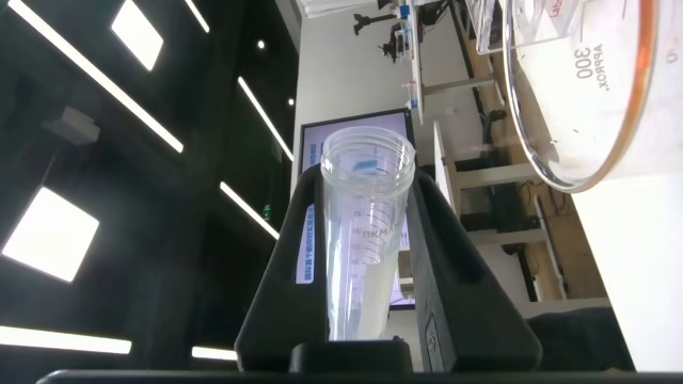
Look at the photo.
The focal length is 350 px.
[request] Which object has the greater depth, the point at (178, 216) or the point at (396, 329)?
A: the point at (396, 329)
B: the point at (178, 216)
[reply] B: the point at (178, 216)
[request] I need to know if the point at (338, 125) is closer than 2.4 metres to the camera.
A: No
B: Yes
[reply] A: No
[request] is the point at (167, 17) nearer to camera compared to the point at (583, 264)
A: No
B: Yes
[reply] A: No
